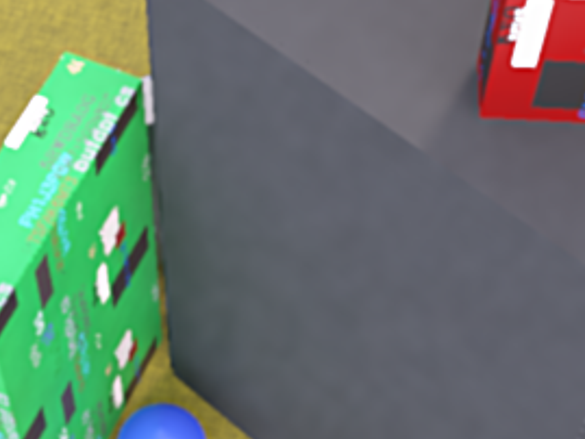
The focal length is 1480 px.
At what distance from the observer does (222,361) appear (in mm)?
1052

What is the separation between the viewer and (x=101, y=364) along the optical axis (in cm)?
102.1

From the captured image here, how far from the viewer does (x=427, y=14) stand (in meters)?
0.756

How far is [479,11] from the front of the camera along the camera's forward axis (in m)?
0.758

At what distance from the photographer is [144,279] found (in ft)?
3.448

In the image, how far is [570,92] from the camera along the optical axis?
0.701 metres

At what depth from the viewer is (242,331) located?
3.256 feet

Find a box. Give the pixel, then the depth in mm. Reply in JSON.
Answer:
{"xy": [46, 296], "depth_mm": 866}

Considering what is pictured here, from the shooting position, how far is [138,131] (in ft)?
3.027
